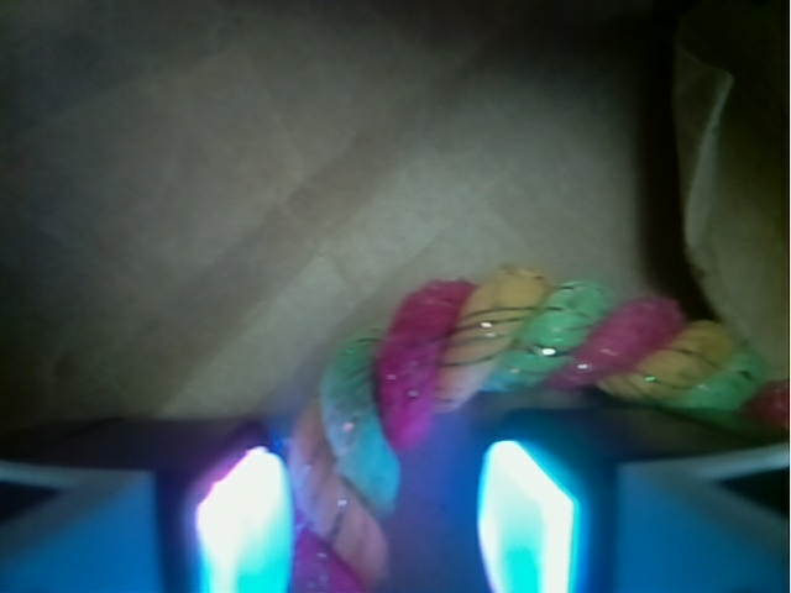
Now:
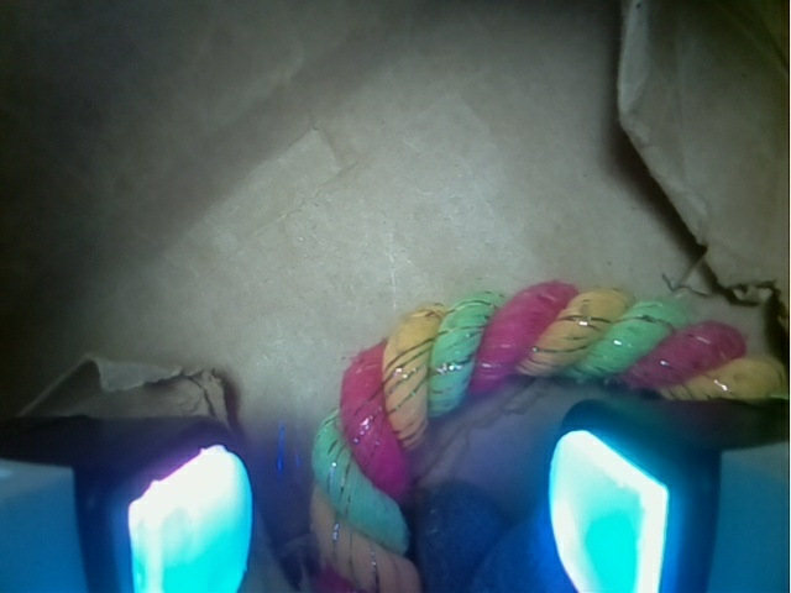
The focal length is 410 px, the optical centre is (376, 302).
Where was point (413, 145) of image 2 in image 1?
[440, 269]
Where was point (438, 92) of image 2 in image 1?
[459, 202]
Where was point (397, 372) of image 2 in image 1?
moved
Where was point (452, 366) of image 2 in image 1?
moved
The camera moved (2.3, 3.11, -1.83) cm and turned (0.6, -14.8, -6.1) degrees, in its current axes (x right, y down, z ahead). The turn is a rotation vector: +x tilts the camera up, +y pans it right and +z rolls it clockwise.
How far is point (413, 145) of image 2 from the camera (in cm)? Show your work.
Match in image 1: (440, 269)
Lens distortion: small
Corrected for the turn = (440, 269) rotated by (-0.6, 14.8, 6.1) degrees = (559, 284)
Shift in x = 559 - 413 = 146 px
Pixels from centre = 559 - 376 = 183 px
Depth = (focal length * move right - pixels from centre * move ahead) / shift = (410 * 2.3 - 183 * (-1.83)) / 146 = (943 - (-334.89)) / 146 = 1277.89 / 146 = 8.8 cm
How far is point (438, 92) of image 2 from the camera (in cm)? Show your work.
Match in image 1: (459, 202)
Lens distortion: small
Corrected for the turn = (459, 202) rotated by (-0.6, 14.8, 6.1) degrees = (589, 213)
Shift in x = 589 - 438 = 151 px
Pixels from centre = 589 - 376 = 213 px
Depth = (focal length * move right - pixels from centre * move ahead) / shift = (410 * 2.3 - 213 * (-1.83)) / 151 = (943 - (-389.79)) / 151 = 1332.79 / 151 = 8.8 cm
